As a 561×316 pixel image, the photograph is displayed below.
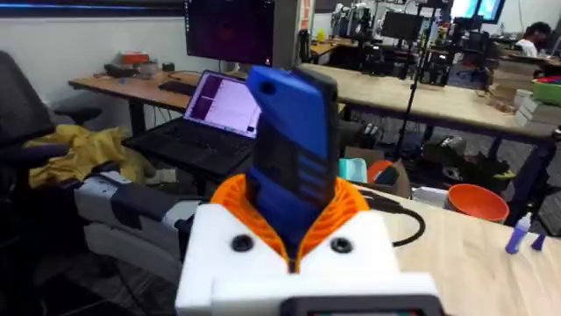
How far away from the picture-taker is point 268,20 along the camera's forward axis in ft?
5.530

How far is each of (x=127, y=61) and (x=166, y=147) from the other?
141.1 cm

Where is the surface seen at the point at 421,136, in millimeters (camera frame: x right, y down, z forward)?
(1354, -163, 3176)

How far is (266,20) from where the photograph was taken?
66.58 inches

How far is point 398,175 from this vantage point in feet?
3.417

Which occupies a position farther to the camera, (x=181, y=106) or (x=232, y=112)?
(x=181, y=106)

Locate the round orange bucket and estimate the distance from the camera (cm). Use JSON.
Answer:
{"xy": [478, 202], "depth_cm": 95.6}

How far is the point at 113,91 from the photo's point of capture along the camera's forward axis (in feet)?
5.627

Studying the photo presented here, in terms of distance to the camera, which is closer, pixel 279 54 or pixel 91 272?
pixel 91 272

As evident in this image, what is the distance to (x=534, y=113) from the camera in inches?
70.86

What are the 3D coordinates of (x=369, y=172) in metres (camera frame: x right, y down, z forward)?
(0.280, 0.064, 1.055)

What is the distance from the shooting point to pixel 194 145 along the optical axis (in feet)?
3.128

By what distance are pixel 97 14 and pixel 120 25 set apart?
0.513 ft

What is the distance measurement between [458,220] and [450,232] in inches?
2.52

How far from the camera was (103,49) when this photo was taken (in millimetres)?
1992

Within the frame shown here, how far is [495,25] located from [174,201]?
23.069ft

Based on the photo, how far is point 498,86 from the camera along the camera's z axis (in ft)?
7.221

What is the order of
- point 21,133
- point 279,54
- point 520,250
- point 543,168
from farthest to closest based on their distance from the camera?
point 279,54
point 543,168
point 21,133
point 520,250
